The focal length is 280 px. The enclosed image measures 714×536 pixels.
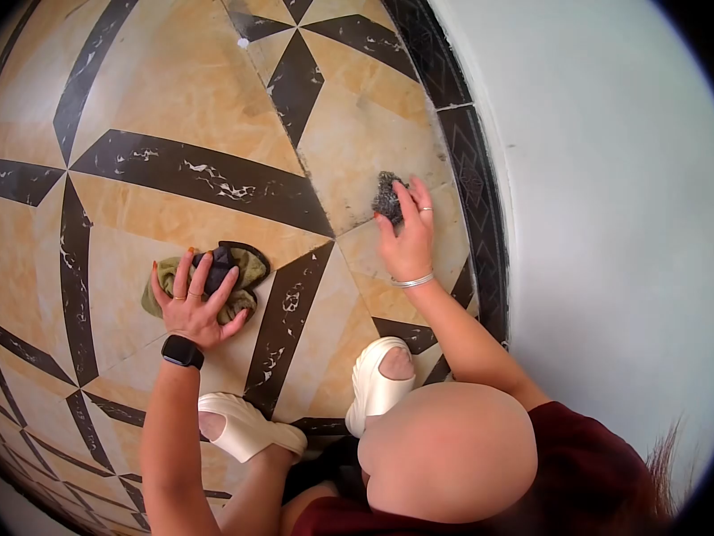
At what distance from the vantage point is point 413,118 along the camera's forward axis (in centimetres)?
35.8

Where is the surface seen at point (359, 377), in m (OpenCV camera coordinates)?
(0.006, 0.199, 0.472)

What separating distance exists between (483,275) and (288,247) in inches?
13.95

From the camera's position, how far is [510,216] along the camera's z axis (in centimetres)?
34.4

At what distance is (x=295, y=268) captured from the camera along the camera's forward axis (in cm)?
38.0

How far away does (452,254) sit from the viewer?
18.44 inches

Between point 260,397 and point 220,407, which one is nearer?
point 220,407

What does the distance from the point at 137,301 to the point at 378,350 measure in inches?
15.65

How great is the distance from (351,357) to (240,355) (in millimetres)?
196

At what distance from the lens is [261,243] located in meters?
0.349

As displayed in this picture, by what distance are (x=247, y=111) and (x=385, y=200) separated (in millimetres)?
216

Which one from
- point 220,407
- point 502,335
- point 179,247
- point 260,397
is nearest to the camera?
point 179,247

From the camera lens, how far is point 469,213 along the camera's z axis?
1.407ft

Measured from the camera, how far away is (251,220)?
1.101 feet

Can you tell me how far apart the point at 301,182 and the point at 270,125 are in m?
0.086

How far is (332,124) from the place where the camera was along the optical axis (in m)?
0.325

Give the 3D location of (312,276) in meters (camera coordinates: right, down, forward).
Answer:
(-0.064, 0.012, 0.392)

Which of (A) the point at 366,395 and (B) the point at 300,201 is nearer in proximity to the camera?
(B) the point at 300,201

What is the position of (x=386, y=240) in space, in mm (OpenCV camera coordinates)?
(39, -36, 356)

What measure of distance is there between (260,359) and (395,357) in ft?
0.744

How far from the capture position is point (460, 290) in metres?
0.511

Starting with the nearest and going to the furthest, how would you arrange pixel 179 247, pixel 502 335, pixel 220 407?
pixel 179 247
pixel 220 407
pixel 502 335
